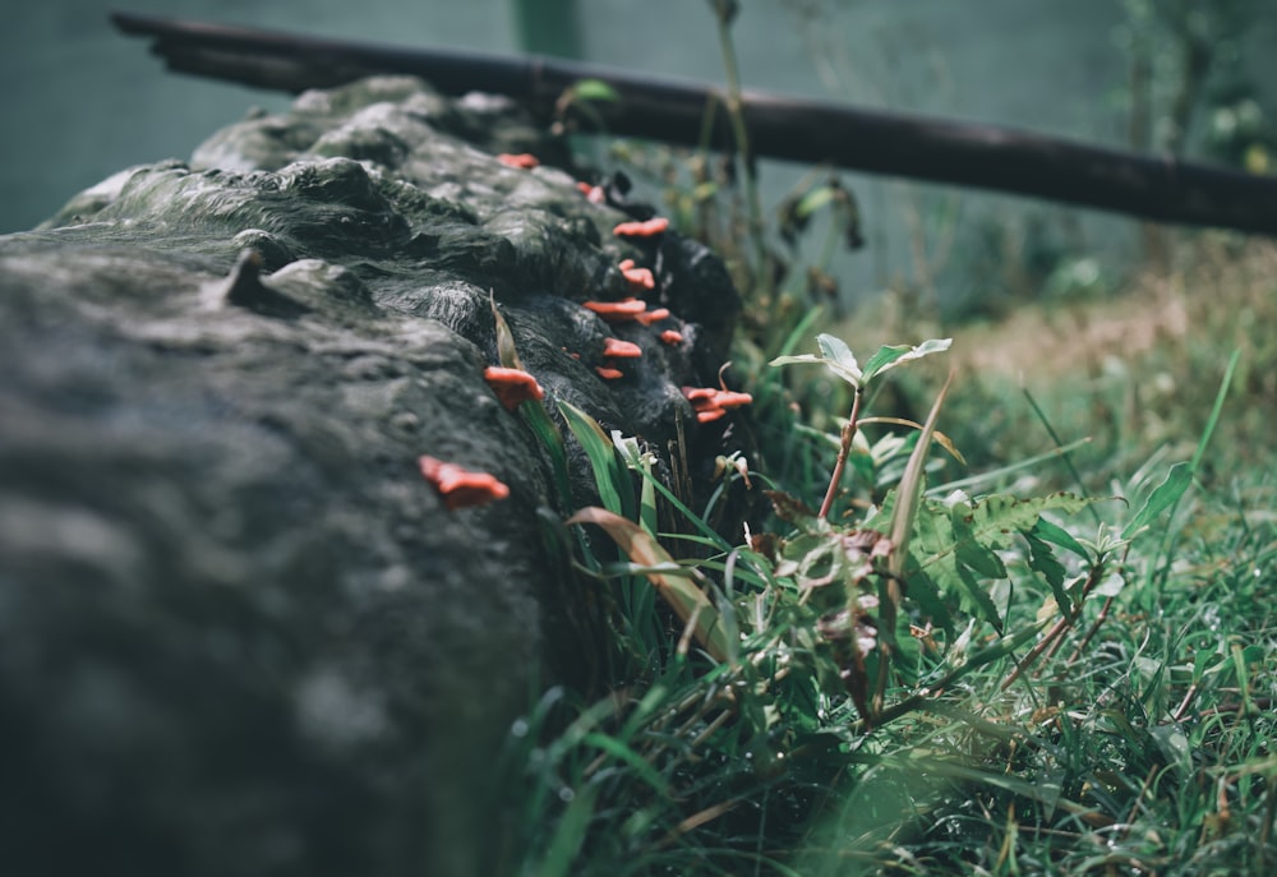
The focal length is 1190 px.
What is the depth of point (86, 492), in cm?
36.1
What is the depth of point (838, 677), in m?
0.507
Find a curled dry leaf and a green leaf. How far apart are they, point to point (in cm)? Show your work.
Curled dry leaf: at (660, 580), depth ≈ 53.6 cm
Green leaf: at (973, 539), depth ≈ 56.0 cm
Offset across the image ≈ 14.9 cm
Depth offset = 56.0 − 53.6 = 2.4 cm
Distance = √(offset across the image² + depth offset²) = √(14.9² + 2.4²) = 15.1 cm
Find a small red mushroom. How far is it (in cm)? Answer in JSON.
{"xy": [461, 484], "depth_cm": 45.9}
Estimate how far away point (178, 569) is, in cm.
36.3
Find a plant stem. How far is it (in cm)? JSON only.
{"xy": [842, 455], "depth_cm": 60.0}
